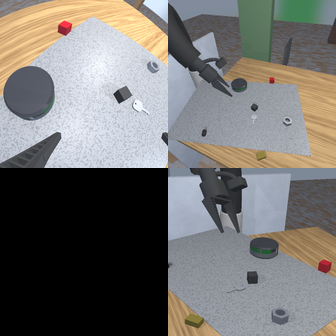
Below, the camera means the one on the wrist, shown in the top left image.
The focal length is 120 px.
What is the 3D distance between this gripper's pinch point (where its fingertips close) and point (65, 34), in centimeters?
25.6

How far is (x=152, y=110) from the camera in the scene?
0.744ft

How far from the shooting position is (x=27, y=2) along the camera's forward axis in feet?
5.744

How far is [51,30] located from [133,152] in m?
0.336

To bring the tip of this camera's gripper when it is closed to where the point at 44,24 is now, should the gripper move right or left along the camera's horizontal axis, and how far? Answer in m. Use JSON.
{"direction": "left", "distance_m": 0.139}

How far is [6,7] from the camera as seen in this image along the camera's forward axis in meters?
1.600

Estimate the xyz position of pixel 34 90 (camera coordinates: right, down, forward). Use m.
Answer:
(-0.074, 0.010, 0.162)

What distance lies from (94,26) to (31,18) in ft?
0.631

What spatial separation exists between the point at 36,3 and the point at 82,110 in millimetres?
2456

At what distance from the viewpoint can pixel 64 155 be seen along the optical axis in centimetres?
15.9

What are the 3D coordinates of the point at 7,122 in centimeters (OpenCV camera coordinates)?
(-13.2, 6.4, 16.1)

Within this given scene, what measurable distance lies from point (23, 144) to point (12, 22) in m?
0.317

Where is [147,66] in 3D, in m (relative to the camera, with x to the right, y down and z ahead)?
(0.175, -0.049, 0.289)

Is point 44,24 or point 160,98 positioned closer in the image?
point 160,98

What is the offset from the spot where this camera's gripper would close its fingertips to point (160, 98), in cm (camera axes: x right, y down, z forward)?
(16.8, -1.3, 15.1)

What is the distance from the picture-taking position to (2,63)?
0.208 metres

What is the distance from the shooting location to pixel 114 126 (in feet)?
0.641

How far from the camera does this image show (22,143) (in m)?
0.153

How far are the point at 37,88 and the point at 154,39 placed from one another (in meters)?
0.454

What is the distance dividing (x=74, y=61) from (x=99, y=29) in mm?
149

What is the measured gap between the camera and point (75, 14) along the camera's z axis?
33.3cm

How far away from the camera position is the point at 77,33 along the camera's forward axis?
288 mm
